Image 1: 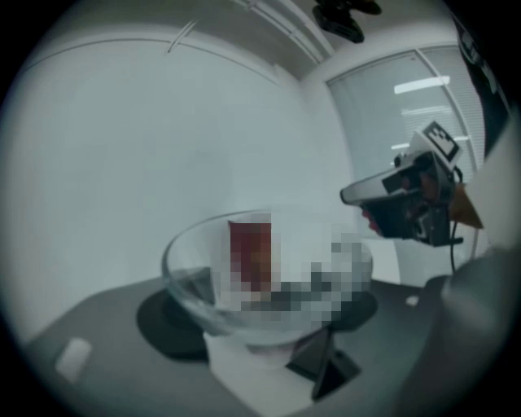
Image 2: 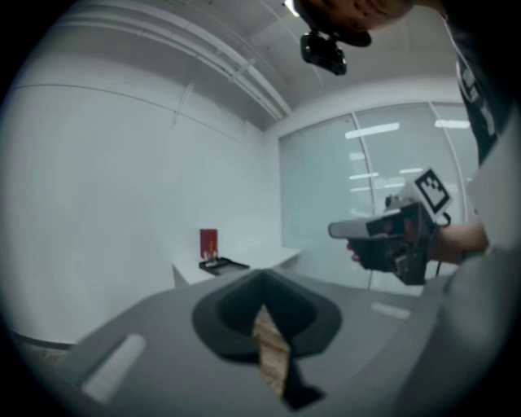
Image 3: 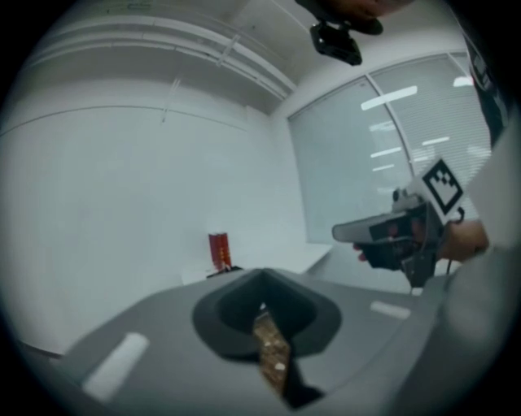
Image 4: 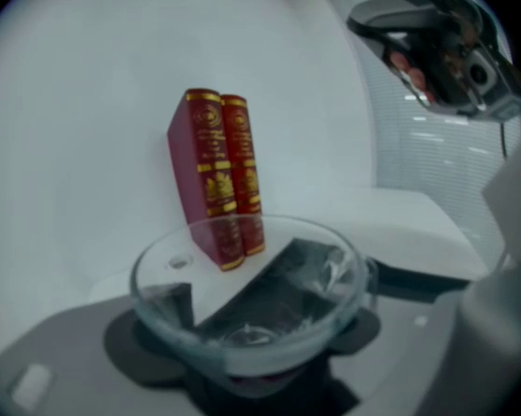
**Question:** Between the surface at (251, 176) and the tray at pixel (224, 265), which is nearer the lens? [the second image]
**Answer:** the tray at pixel (224, 265)

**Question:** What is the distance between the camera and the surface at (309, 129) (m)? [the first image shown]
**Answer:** approximately 1.029 m

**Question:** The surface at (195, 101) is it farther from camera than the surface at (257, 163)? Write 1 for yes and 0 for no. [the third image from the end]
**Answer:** 0

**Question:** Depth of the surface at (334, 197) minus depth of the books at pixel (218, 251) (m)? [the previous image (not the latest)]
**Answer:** approximately 0.272 m

